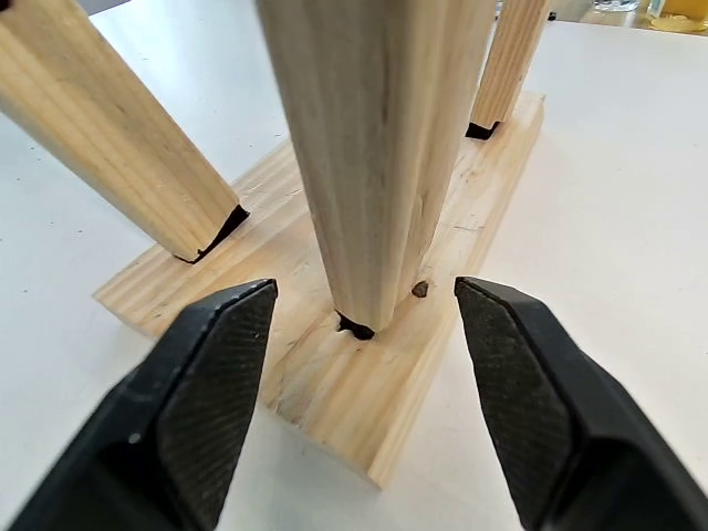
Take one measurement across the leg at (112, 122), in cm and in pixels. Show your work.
Physical size: about 3.9 cm
Endpoints: (64, 163), (148, 93)
Size in pixels = sqrt((148 - 64)^2 + (163 - 93)^2) = 109 px
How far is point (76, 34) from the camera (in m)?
0.103
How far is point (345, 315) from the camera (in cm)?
10.9
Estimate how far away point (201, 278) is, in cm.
15.0
